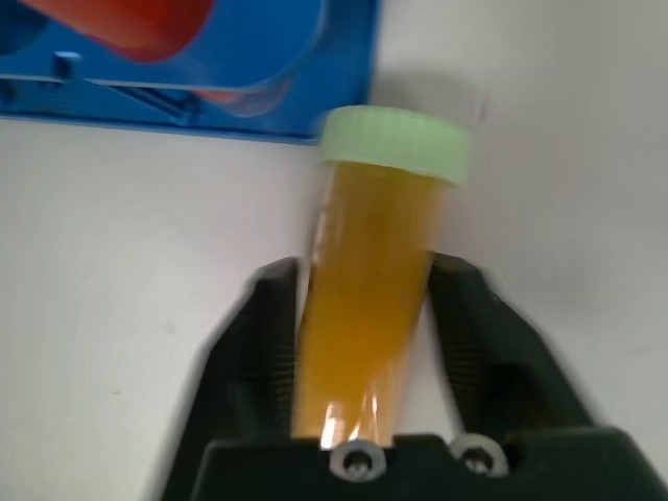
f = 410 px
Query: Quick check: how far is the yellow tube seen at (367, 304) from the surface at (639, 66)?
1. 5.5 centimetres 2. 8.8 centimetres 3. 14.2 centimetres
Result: 2
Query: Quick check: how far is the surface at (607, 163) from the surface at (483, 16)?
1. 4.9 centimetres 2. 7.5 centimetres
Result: 1
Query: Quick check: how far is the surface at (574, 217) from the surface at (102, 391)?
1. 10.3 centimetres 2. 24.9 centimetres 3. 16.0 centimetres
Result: 3
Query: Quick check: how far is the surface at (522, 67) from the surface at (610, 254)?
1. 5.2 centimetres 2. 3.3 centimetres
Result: 1
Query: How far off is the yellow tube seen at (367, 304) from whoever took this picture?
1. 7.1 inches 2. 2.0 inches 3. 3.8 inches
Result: 3
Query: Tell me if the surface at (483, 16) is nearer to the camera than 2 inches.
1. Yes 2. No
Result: 2
